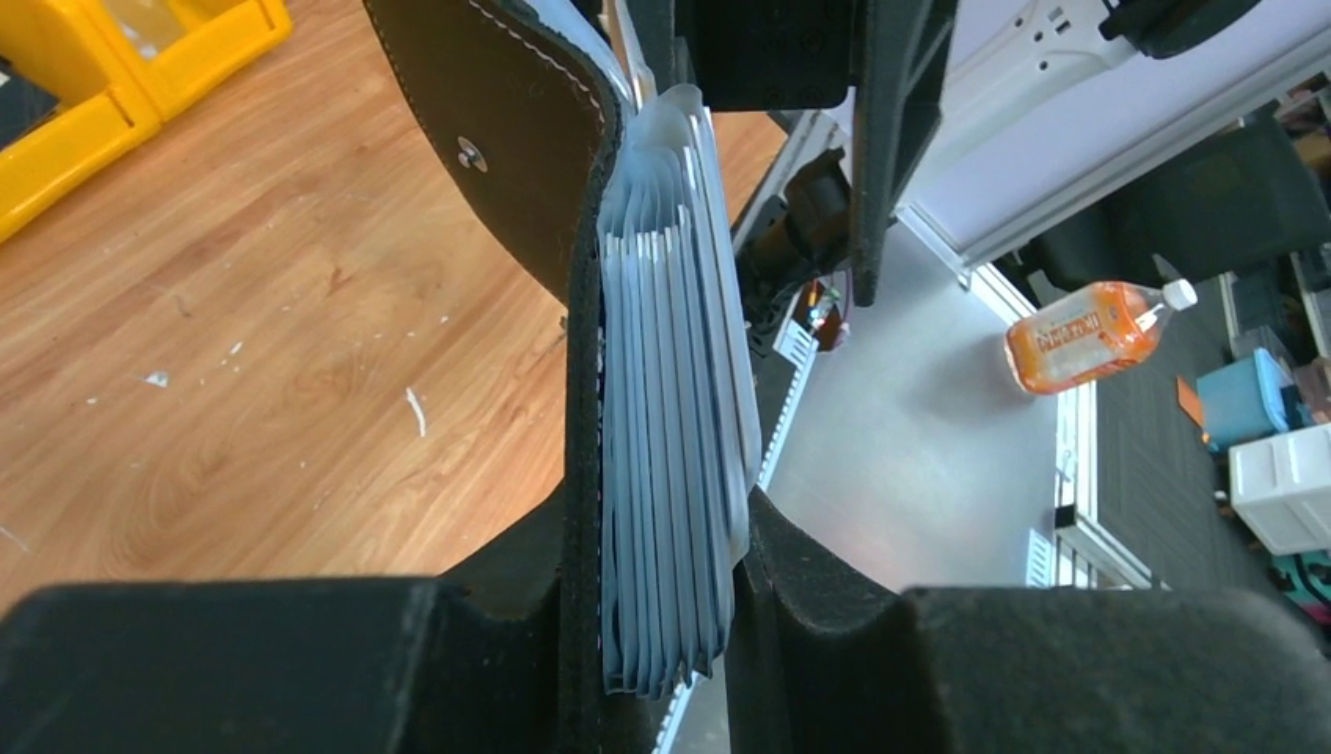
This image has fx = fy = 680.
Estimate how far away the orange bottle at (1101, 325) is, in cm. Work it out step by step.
Actual size ≈ 10.6 cm
Endpoints: (1087, 286), (1118, 371)
Size in the image = √((1118 − 1087)² + (371 − 286)²) = 90 px
Distance = focal length × actual size / size in the image = 680 × 10.6 / 90 = 80.1 cm
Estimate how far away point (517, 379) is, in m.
0.481
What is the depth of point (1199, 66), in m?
0.666
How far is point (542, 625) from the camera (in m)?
0.066
